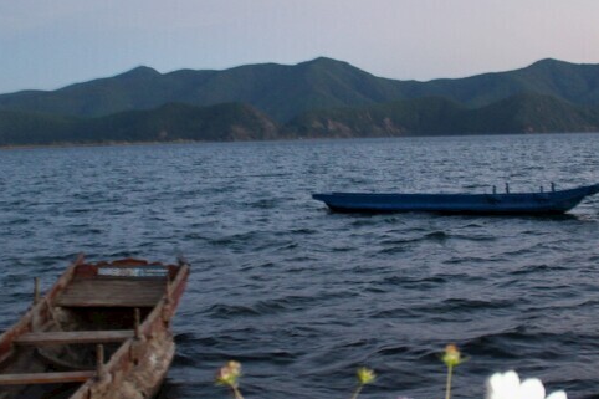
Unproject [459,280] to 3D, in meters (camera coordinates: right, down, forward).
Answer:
(4.67, 2.37, 21.56)

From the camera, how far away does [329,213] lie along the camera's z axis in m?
42.2

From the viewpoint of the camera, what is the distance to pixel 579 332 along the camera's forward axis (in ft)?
49.4

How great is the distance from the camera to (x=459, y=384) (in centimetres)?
1212

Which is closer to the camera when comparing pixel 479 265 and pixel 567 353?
pixel 567 353

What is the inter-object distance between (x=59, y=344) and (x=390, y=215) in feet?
95.1

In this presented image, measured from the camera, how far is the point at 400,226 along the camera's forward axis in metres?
34.9

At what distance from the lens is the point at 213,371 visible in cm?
1370

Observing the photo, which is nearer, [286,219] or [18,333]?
[18,333]

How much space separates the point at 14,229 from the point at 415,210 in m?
20.6

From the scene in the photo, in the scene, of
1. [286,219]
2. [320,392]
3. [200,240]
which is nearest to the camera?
[320,392]

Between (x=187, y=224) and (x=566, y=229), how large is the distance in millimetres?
18785

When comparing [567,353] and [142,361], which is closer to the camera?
[142,361]

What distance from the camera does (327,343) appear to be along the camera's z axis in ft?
50.4

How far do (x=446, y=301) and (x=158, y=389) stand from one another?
932cm

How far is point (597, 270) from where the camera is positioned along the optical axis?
22.3 metres

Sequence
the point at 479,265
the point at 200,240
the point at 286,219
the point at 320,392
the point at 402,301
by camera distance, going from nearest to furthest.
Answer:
the point at 320,392 < the point at 402,301 < the point at 479,265 < the point at 200,240 < the point at 286,219

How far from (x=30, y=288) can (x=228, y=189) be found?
42.8 m

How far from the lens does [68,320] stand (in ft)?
45.1

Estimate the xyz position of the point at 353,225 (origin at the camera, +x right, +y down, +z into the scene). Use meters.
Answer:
(2.67, 1.30, 36.47)

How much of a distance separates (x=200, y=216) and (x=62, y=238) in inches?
379

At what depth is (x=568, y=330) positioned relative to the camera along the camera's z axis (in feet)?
50.3

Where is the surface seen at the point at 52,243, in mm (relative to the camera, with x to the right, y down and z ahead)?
(-10640, 1900, 32737)
